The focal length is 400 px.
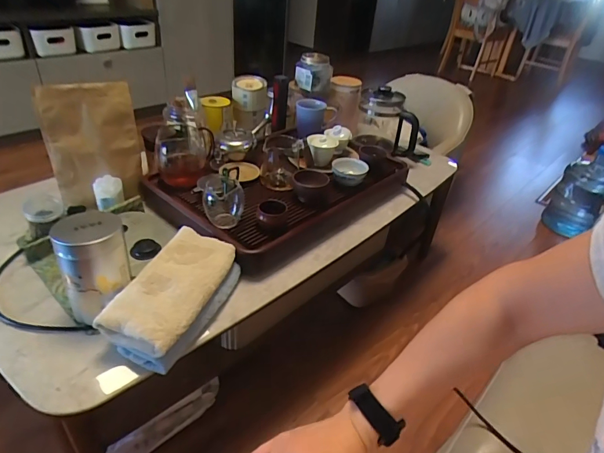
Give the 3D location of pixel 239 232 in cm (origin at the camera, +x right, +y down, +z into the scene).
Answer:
(-12.7, 1.1, 81.1)

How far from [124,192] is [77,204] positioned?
0.103 m

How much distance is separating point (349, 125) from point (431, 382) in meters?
1.060

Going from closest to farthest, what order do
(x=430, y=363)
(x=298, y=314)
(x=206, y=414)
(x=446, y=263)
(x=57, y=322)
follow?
(x=430, y=363)
(x=57, y=322)
(x=206, y=414)
(x=298, y=314)
(x=446, y=263)

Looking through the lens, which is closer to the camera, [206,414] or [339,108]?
[206,414]

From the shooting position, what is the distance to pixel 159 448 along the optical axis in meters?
0.852

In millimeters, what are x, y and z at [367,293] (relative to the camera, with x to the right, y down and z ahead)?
(197, 203, 1197)

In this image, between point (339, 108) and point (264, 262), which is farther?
point (339, 108)

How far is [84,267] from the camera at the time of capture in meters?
0.586

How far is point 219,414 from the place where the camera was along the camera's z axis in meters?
0.941

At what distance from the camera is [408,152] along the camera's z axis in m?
1.233

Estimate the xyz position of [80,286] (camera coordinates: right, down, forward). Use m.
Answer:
(-0.332, 0.090, 0.599)

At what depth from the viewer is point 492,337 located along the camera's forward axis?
1.277 feet

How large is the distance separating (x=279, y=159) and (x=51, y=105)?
0.520 meters

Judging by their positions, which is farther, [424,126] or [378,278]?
[424,126]

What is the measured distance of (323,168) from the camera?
1069 mm

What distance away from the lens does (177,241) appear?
709 millimetres

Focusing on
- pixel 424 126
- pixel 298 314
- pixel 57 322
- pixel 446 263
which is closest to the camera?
pixel 57 322

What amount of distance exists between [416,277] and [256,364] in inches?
26.87

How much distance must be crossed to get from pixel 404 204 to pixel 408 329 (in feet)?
1.259

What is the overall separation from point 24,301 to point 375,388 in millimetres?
622

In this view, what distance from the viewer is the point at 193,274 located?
2.142 feet

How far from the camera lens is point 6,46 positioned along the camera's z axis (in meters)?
1.822
